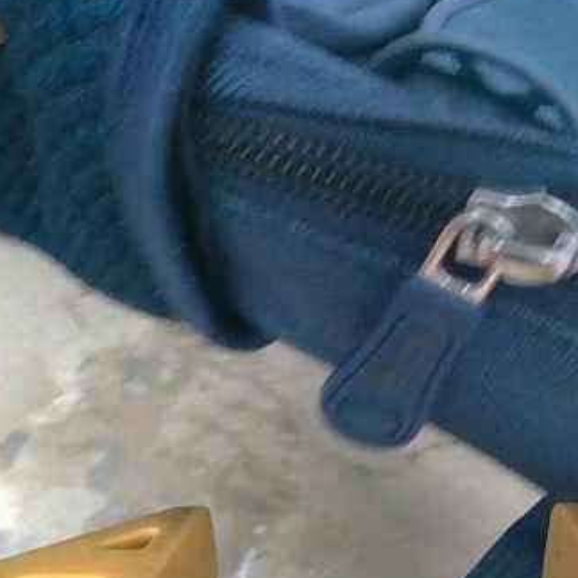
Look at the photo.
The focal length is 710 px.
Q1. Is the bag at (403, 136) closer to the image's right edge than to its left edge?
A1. Yes

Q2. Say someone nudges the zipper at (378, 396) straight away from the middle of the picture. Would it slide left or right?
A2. Right

